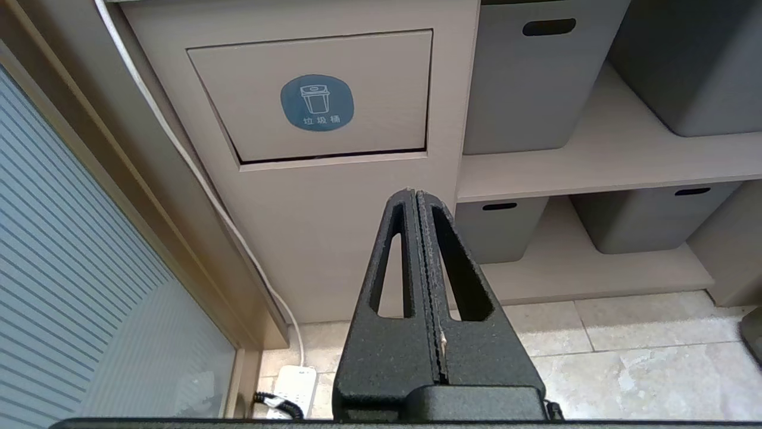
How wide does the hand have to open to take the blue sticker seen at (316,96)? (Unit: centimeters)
9.9 cm
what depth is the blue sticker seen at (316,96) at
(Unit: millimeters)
529 mm
